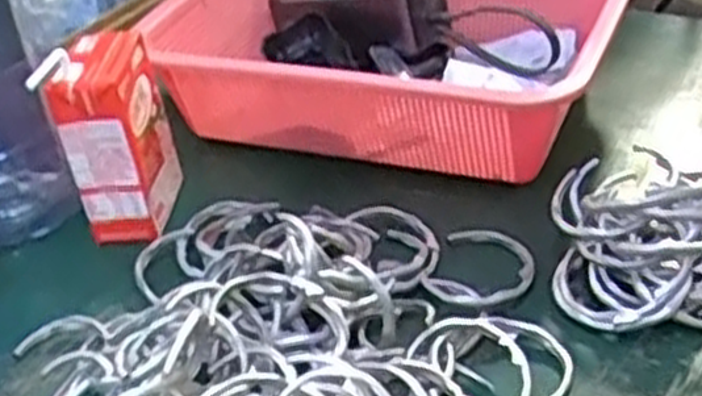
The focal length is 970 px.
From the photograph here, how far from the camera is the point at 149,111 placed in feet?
1.860

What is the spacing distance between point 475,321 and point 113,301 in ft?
0.664

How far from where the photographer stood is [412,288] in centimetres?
49.8

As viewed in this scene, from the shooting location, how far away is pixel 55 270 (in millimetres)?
559

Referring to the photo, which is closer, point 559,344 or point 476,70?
point 559,344

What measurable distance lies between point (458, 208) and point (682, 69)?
19.2 centimetres

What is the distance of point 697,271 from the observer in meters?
0.476

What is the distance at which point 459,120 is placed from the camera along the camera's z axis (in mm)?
528

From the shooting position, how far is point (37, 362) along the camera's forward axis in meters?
0.498

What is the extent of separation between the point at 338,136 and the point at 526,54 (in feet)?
0.491

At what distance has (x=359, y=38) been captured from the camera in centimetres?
65.6

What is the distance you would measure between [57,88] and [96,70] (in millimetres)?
23

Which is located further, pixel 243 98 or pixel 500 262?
pixel 243 98

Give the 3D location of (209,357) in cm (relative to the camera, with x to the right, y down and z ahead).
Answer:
(-6.8, 7.6, 46.5)

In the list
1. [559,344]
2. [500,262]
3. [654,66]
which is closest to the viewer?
[559,344]

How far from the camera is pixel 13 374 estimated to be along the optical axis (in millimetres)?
494

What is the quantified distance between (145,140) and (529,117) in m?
0.220

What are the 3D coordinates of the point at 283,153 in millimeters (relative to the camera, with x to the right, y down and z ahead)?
(-43, -29, 621)

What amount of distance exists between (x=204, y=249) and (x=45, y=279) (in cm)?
9.7

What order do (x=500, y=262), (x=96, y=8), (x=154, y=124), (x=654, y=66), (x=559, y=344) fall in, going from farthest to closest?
(x=96, y=8) > (x=654, y=66) > (x=154, y=124) > (x=500, y=262) > (x=559, y=344)

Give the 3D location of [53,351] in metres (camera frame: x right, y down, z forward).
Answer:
(-0.153, 0.079, 0.501)

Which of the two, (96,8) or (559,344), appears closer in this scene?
(559,344)

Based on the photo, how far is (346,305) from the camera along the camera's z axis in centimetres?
47.9
